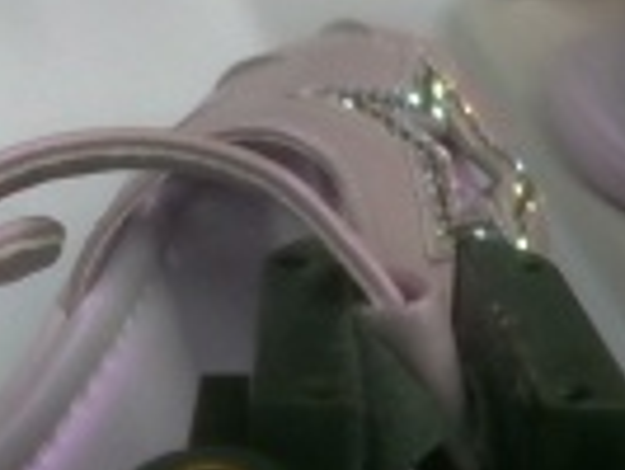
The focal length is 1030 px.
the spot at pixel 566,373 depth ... 3.1 in
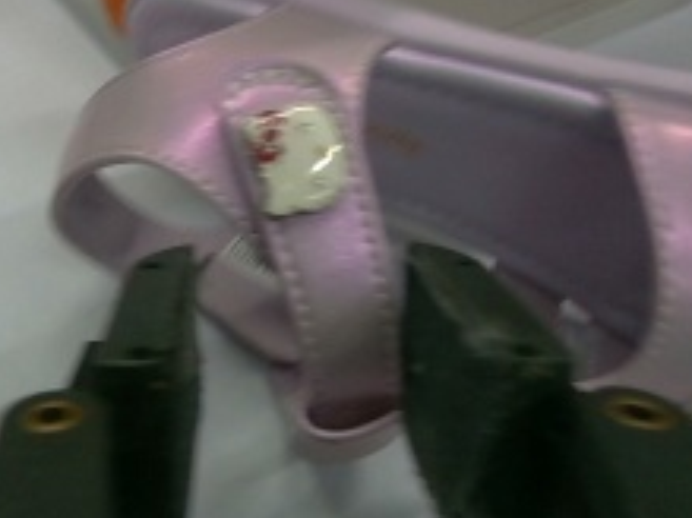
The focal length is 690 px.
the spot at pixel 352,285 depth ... 3.6 in
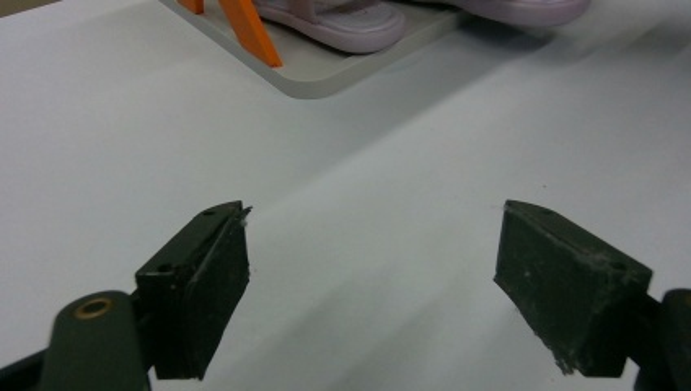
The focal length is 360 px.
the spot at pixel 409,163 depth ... 6.8 in
